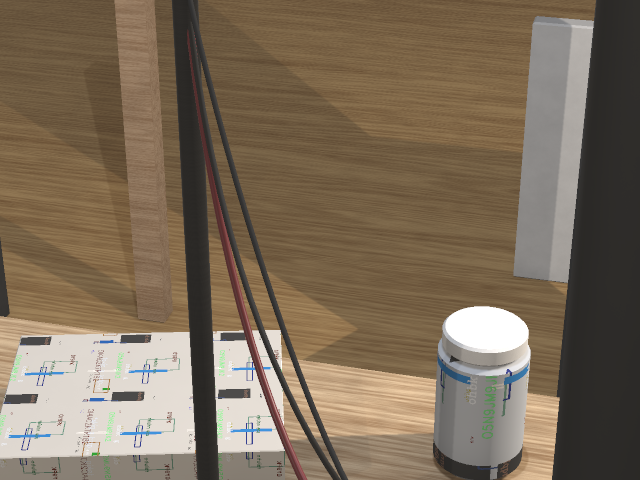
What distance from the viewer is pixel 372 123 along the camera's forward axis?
12.972 feet

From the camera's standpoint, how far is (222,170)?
12.085ft

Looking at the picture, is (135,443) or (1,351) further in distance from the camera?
(1,351)

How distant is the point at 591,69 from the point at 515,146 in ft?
10.772

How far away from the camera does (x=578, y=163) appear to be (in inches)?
118.70

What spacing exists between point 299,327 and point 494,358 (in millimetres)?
1998

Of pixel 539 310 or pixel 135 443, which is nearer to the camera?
pixel 135 443

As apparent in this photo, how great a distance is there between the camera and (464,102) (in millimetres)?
4088

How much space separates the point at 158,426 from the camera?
1038mm

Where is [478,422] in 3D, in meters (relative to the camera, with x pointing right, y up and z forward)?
(0.118, -0.136, 1.034)

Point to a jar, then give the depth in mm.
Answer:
[481, 393], 1022 mm

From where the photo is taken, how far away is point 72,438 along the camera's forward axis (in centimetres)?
102.5

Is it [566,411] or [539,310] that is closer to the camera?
[566,411]

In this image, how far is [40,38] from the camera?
4559 mm

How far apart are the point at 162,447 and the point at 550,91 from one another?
208.5cm

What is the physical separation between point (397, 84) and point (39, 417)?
3251 millimetres

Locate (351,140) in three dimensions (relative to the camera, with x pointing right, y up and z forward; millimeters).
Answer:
(88, 277, 3852)

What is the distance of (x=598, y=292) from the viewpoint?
588 millimetres
